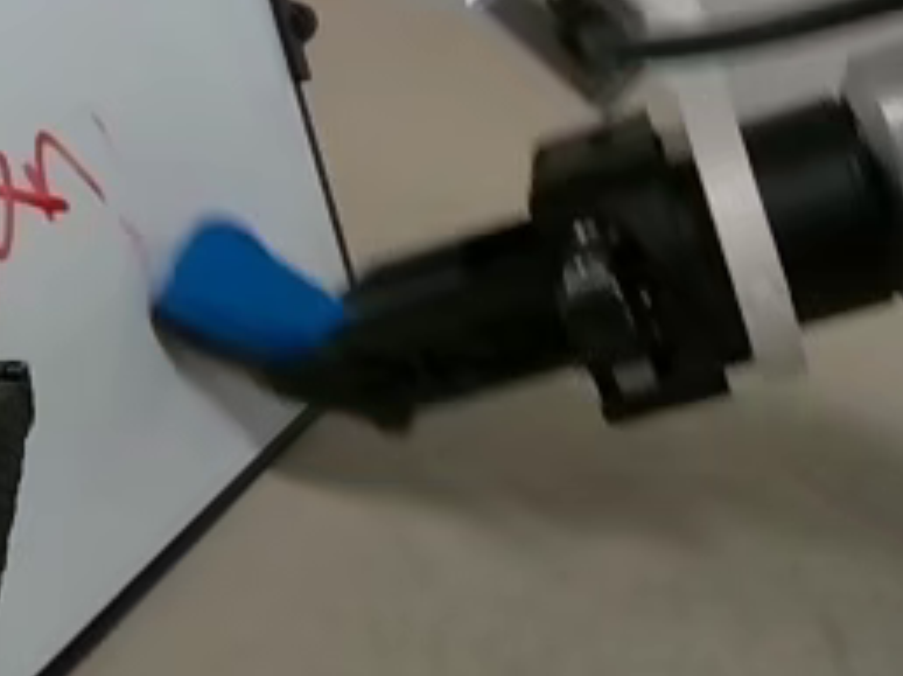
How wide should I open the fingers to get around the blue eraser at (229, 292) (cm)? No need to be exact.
About 4 centimeters across.
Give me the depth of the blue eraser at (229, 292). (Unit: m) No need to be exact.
Estimated at 0.31 meters.
